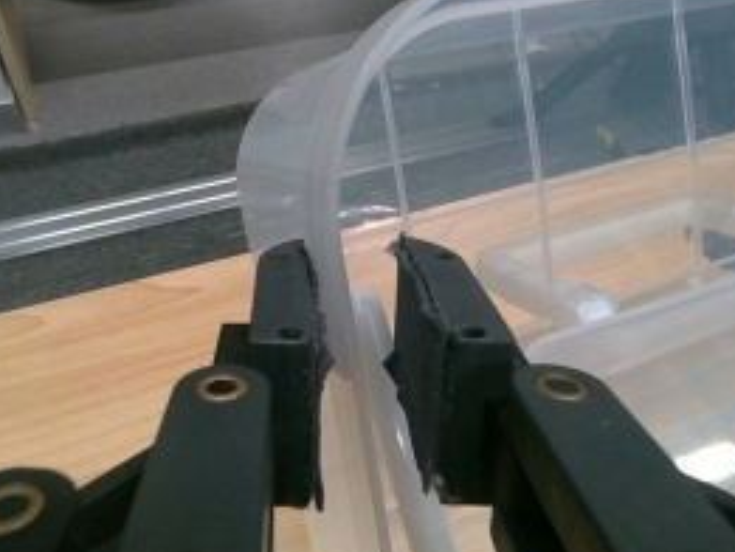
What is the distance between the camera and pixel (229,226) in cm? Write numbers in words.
one hundred fourteen centimetres
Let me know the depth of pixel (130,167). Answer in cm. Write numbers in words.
one hundred nineteen centimetres
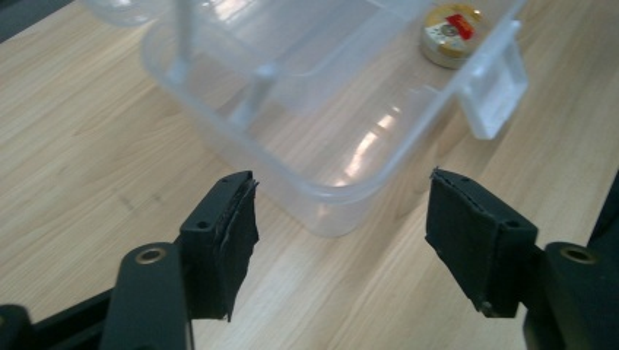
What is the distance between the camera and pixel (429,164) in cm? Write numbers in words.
twenty-eight centimetres
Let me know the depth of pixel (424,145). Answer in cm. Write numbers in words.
twenty-nine centimetres
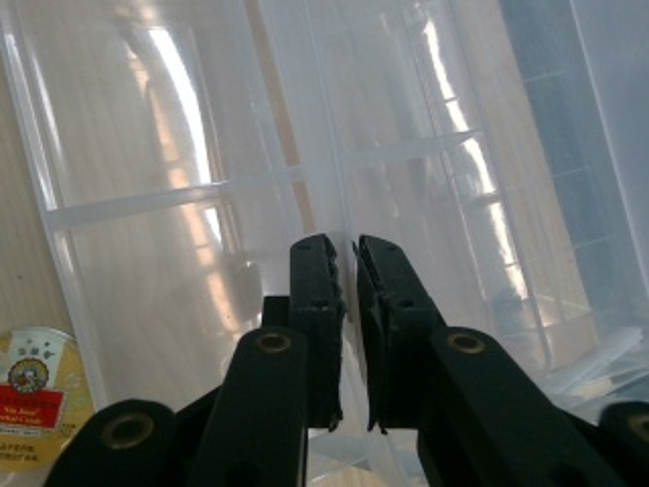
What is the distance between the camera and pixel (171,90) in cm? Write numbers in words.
twenty-eight centimetres
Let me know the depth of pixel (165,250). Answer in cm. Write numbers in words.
twenty-seven centimetres
